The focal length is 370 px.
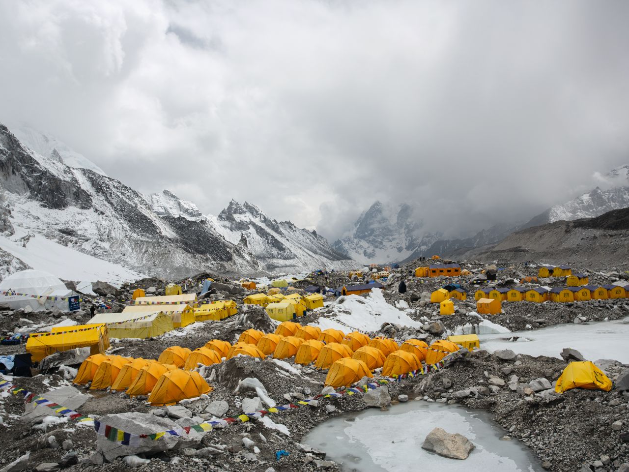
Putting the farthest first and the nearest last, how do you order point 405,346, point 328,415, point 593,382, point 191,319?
point 191,319 > point 405,346 > point 328,415 > point 593,382

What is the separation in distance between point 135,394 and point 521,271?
64.2m

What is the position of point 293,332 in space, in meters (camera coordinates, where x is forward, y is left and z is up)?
(28.76, 1.60, -7.44)

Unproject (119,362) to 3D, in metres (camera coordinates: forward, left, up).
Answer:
(19.15, 9.80, -6.37)

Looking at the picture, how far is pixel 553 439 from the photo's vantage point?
12025mm

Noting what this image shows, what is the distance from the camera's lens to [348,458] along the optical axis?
12.5 metres

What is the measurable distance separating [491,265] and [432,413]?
62728 millimetres

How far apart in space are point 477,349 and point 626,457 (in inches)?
485

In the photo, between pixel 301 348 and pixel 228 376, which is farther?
pixel 301 348

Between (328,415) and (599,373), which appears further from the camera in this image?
(328,415)

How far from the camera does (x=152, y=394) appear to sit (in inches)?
616

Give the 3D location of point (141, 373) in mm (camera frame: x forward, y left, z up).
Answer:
(17055, 7754, -6189)

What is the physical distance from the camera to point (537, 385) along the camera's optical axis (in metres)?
15.4

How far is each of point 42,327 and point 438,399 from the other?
32.0 m

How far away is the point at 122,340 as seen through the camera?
2974cm

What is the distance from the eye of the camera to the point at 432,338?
2900cm

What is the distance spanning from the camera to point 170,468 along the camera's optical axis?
9.54 m

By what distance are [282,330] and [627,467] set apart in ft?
72.5

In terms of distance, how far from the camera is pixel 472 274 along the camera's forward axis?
213 ft

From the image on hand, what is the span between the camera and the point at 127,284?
70.5m

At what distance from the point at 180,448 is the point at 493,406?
12.7 m

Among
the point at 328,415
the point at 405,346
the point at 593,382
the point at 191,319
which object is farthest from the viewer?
the point at 191,319

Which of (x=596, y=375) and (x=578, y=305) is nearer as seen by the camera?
(x=596, y=375)
